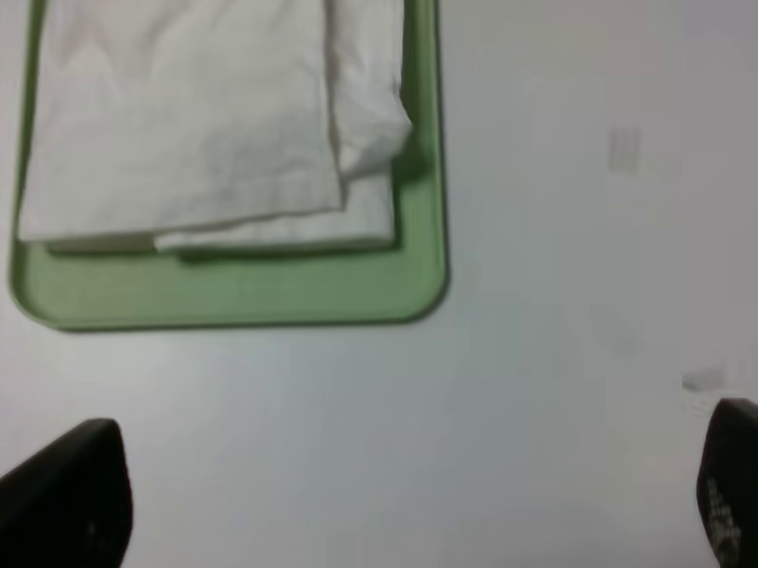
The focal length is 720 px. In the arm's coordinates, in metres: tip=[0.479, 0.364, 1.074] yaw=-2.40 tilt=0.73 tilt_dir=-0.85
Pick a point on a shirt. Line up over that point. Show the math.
Shirt: at (203, 118)
Going straight down, the gripper lands at: (379, 510)
Error right in the picture: about -0.106 m
Error up in the picture: about 0.227 m
Picture right, in the arm's axes = (cos(yaw), sin(yaw)) = (cos(-2.40), sin(-2.40)) = (-0.737, -0.675)
Picture up, in the arm's axes = (-sin(yaw), cos(yaw)) = (0.675, -0.737)
Move = error right * picture right + error up * picture up = -0.106 * (-0.737, -0.675) + 0.227 * (0.675, -0.737) = (0.231, -0.096) m
Target = tip + move = (0.479, 0.364) + (0.231, -0.096) = (0.710, 0.268) m
Length of the move = sqrt(0.231^2 + (-0.096)^2) = 0.250 m
Lined up before moving (within 0.02 m)? 0.250 >= 0.02, so no
